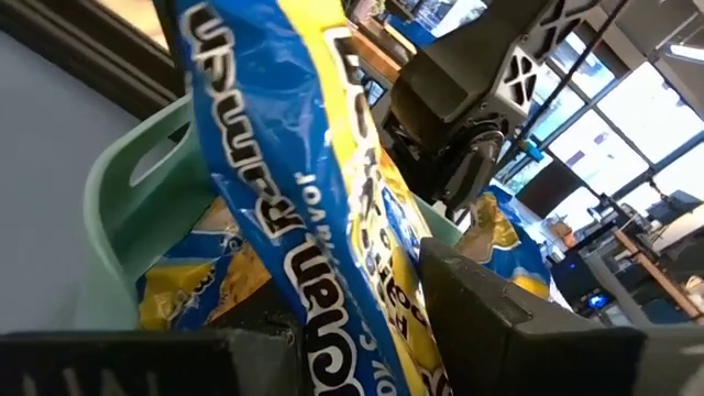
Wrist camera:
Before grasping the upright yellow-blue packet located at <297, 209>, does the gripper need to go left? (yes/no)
yes
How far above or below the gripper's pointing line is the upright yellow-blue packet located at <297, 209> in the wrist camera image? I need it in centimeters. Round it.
up: 3 centimeters
